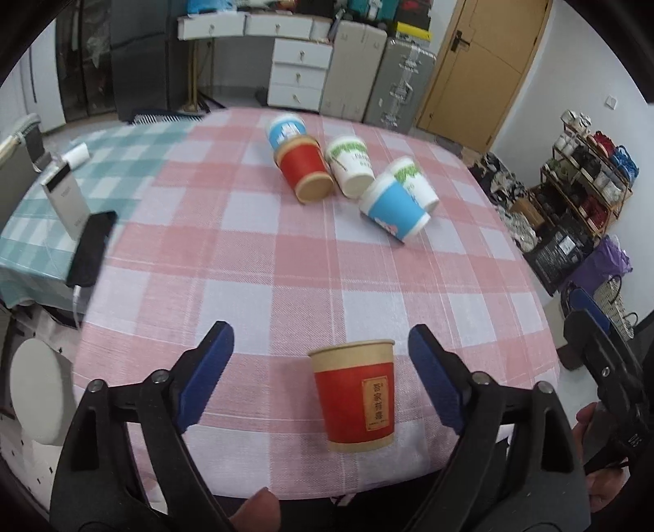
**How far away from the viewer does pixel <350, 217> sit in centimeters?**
approximately 36.4 cm

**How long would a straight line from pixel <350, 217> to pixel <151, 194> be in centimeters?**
approximately 31.4 cm

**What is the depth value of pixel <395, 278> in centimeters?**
approximately 31.2 cm

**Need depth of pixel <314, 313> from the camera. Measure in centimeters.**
approximately 26.3 cm

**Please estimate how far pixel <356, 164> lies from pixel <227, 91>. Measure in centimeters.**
approximately 222.8 cm

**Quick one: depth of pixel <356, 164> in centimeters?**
approximately 35.7 cm

